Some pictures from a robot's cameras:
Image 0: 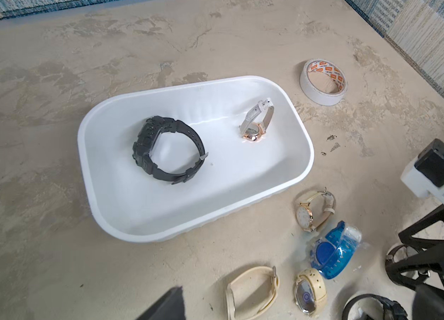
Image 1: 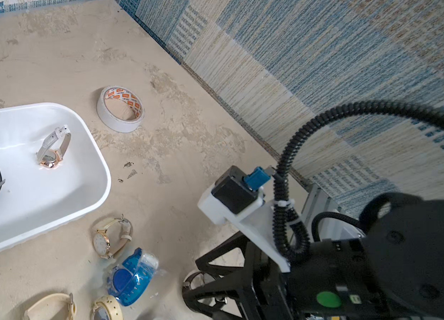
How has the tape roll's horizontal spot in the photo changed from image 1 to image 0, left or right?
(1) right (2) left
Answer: (1) right
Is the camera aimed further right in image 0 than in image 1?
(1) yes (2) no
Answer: (2) no
